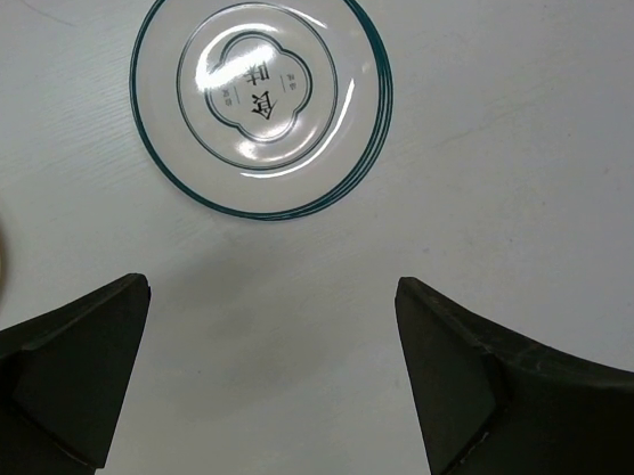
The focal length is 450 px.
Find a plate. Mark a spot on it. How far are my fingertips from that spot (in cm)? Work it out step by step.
Where the fingertips would meet: pixel (269, 286), depth ≈ 14.9 cm
Plate: pixel (262, 82), depth ≈ 33.6 cm
Forward = object depth − fingertip depth = 33.6 − 14.9 = 18.7 cm
Right of the fingertips ≈ -1.2 cm
Down from the fingertips ≈ -13.2 cm
Distance = √(forward² + right² + down²) = √(18.7² + (-1.2)² + (-13.2)²) = 22.9 cm
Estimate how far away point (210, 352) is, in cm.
36.4
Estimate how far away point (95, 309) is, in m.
0.112
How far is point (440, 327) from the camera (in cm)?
10.5
